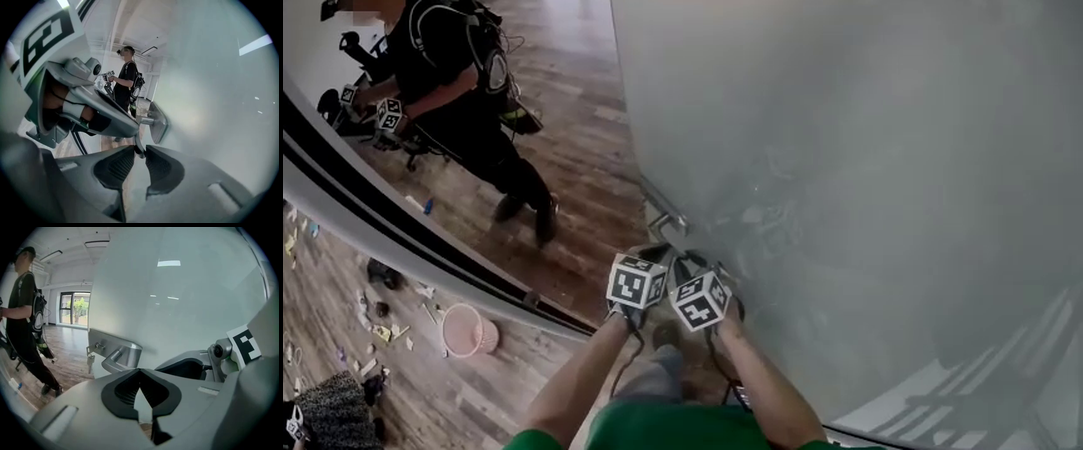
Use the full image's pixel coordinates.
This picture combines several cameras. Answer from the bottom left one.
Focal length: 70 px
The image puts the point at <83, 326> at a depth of 2.7 m.
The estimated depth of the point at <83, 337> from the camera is 2.0 m.
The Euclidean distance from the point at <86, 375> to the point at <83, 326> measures 2.8 m.
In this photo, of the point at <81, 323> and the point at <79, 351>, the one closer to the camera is the point at <79, 351>.
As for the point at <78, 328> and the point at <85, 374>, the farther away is the point at <78, 328>.
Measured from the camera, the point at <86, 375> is 0.9 m away.
